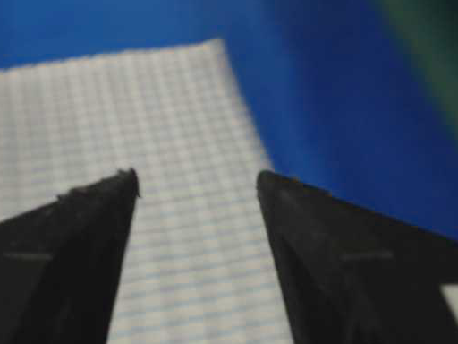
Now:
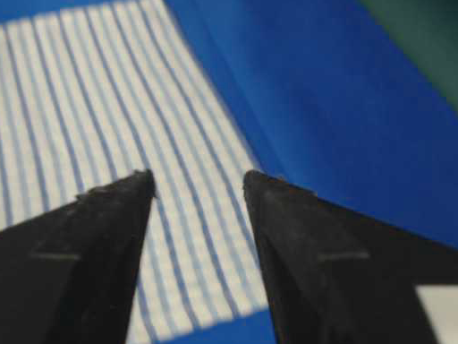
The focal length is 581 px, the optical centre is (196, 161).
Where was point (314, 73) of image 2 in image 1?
[375, 154]
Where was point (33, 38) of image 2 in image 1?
[93, 79]
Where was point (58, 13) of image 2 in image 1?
[119, 53]
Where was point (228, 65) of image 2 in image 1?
[289, 136]
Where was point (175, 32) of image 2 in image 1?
[237, 90]
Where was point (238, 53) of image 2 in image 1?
[299, 122]
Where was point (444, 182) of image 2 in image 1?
out of view
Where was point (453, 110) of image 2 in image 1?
out of view
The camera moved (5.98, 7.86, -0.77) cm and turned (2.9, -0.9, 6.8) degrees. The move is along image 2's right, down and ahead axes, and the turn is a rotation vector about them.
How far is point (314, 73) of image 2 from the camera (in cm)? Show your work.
In image 1: (375, 154)
Lens distortion: small
With the camera's turn undone = (375, 154) rotated by (-2.9, 0.9, -6.8) degrees = (385, 162)
Parallax in y = 162 - 73 = 89 px
Pixels from centre = 162 - 161 = 1 px
Depth = (focal length * move down - pixels from centre * move ahead) / parallax = (581 * 7.86 - 1 * (-0.77)) / 89 = (4566.66 - (-0.77)) / 89 = 4567.43 / 89 = 51.3 cm
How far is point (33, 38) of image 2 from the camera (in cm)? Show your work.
In image 1: (93, 79)
Lens distortion: small
With the camera's turn undone = (93, 79) rotated by (-2.9, 0.9, -6.8) degrees = (96, 121)
Parallax in y = 121 - 38 = 83 px
Pixels from centre = 121 - 161 = -40 px
Depth = (focal length * move down - pixels from centre * move ahead) / parallax = (581 * 7.86 - (-40) * (-0.77)) / 83 = (4566.66 - 30.8) / 83 = 4535.86 / 83 = 54.6 cm
